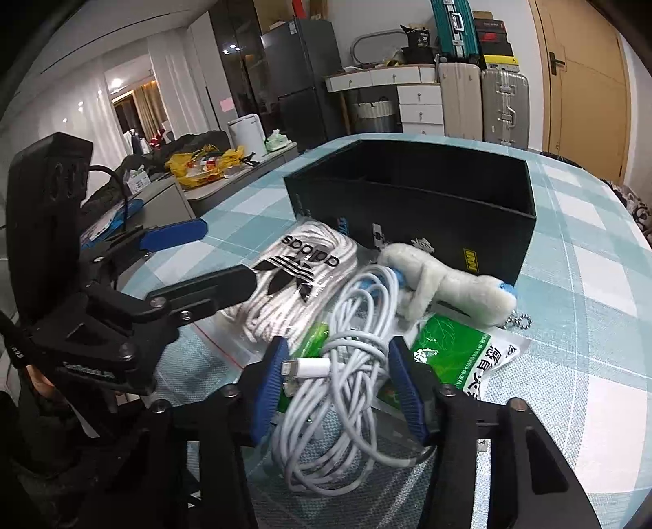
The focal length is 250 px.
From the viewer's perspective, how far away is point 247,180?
960mm

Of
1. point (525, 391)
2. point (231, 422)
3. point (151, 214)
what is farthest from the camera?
point (151, 214)

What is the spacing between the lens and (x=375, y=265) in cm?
14.9

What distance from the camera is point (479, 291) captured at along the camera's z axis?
0.125m

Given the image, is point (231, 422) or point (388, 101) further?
point (388, 101)

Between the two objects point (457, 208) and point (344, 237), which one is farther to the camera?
point (344, 237)

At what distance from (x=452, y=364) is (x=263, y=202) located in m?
0.344

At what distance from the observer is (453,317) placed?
0.478ft

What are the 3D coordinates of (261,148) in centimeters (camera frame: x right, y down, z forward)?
(-37.0, -65.6, 105.7)

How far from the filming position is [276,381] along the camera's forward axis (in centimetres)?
9.2

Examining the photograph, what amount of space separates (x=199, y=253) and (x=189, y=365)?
0.179 metres

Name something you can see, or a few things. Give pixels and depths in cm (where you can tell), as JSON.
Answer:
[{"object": "green packet", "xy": [452, 346], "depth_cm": 13.0}, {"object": "open black box", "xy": [428, 212], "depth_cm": 13.1}, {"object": "coiled white charging cable", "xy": [346, 366]}, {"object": "white plush toy", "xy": [440, 285], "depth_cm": 13.8}]

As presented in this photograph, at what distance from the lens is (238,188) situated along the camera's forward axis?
0.938m

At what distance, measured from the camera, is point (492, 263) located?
129 millimetres

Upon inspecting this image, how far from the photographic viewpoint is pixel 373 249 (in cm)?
17.6

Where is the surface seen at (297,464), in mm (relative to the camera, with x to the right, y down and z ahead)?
(-17, 79, 86)

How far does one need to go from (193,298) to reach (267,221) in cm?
23.8

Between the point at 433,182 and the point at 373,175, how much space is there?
0.071 metres
